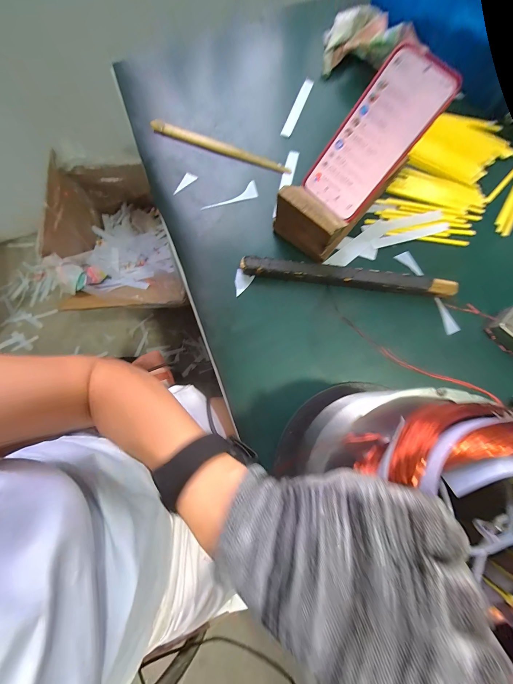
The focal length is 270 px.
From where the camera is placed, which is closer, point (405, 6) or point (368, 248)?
point (368, 248)

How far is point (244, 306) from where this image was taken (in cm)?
34.2

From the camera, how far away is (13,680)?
0.139 m

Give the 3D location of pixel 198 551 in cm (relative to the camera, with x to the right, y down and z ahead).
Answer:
(-9.1, 32.7, 42.2)

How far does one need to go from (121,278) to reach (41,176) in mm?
439

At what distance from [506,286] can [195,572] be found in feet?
1.959

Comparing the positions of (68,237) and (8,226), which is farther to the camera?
(8,226)

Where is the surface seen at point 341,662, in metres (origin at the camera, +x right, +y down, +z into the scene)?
(0.030, 0.114, 0.096)

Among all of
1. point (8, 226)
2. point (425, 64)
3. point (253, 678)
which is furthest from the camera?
point (8, 226)

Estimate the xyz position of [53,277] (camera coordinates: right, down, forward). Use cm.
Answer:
(-80.1, -25.5, 106.8)

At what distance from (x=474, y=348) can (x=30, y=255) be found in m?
1.416

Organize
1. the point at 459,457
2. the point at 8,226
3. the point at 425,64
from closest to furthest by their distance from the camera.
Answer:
1. the point at 459,457
2. the point at 425,64
3. the point at 8,226

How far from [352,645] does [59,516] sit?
0.204 meters

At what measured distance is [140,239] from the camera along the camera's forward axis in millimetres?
889

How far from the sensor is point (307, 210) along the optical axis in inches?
11.77

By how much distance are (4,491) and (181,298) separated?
1.893 feet

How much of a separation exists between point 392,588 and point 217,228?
15.09 inches

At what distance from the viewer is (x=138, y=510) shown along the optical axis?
33.3cm

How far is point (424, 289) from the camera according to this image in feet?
1.094

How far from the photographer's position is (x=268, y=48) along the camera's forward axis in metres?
0.686

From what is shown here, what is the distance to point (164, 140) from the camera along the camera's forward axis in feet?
1.268

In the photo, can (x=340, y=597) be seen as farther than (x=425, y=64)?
No

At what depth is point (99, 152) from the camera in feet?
2.627
